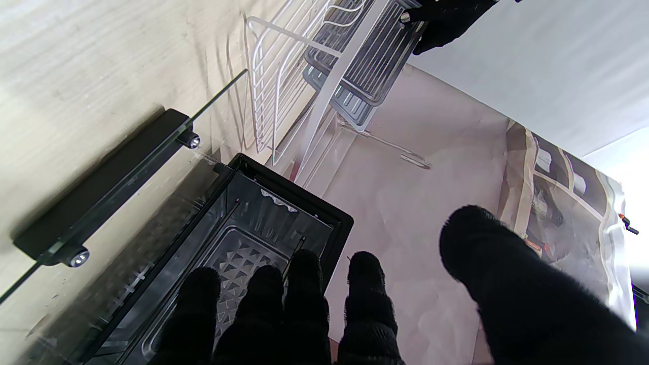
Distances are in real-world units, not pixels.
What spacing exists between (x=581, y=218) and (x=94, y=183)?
100.2 cm

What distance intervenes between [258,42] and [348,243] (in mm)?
496

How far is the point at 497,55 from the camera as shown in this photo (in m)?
0.832

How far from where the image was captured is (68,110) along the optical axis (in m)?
0.135

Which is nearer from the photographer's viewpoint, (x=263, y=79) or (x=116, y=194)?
(x=116, y=194)

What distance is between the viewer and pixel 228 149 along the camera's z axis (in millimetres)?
358

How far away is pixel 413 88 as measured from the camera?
0.893 m

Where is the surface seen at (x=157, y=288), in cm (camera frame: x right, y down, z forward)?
(-15.7, 10.7, 27.8)

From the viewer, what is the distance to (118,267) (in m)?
0.260

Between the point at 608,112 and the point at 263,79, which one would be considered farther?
the point at 608,112

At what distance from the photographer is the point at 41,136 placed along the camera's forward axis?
0.423 feet

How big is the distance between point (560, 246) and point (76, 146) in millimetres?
914

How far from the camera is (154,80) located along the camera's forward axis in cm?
17.7

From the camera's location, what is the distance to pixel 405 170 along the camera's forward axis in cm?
76.2

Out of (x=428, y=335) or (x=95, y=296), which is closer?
(x=95, y=296)

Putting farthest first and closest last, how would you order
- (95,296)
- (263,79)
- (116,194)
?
(263,79) > (95,296) > (116,194)

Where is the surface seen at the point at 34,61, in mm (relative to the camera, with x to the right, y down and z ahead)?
(-113, -49, 110)

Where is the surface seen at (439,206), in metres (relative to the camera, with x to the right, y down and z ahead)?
(0.327, 0.065, 0.719)

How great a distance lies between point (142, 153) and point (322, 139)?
621mm

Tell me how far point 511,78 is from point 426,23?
0.579 meters

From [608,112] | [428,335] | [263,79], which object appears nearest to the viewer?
[263,79]

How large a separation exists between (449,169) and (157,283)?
29.37 inches

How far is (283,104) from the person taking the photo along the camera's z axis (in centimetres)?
43.9
